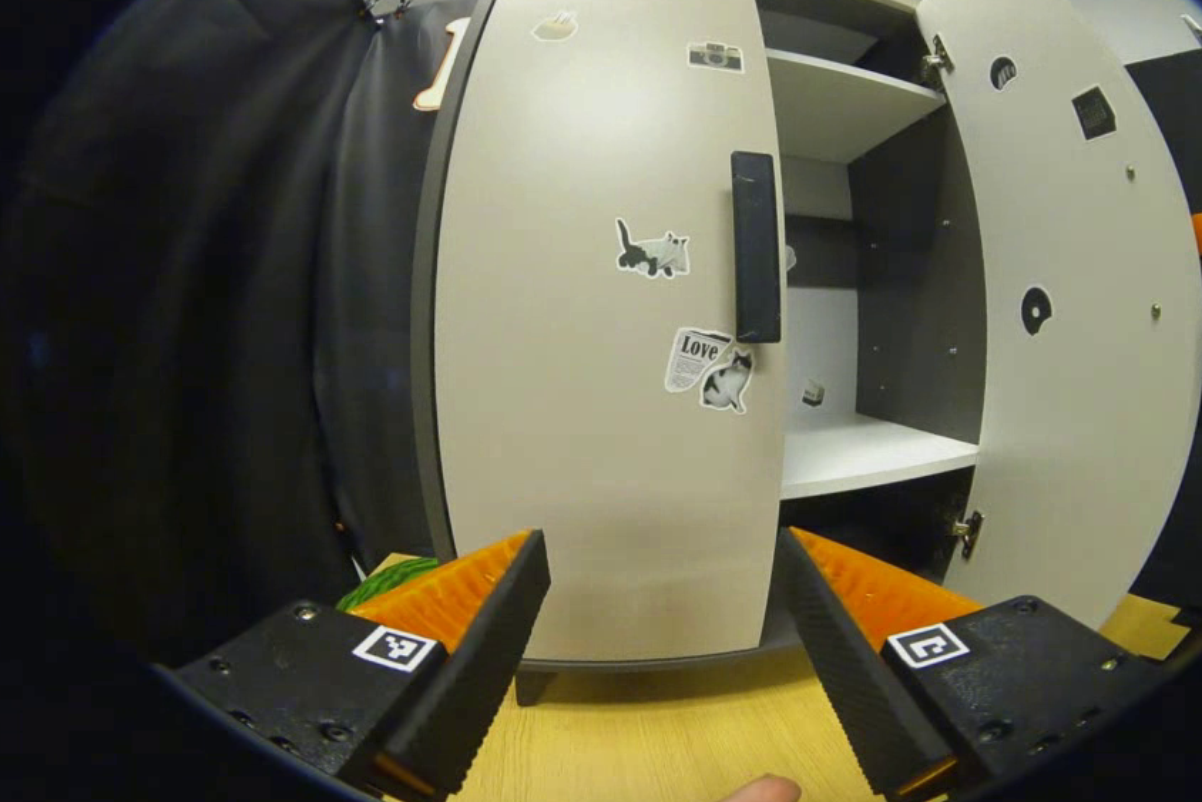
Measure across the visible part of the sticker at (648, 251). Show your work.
Actual size ≈ 4.8 cm
Edge pixels: (619, 244), (688, 261)
Size in pixels = √((688 - 619)² + (261 - 244)²) = 71 px
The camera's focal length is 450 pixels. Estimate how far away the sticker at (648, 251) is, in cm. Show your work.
Depth = focal length × actual size / size in pixels = 450 × 4.8 / 71 = 30.4 cm
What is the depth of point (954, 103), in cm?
34.6
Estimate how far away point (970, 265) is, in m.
0.384
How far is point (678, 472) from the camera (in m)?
0.305
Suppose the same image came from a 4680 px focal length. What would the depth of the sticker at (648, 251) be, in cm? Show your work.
Depth = focal length × actual size / size in pixels = 4680 × 4.8 / 71 = 316.4 cm
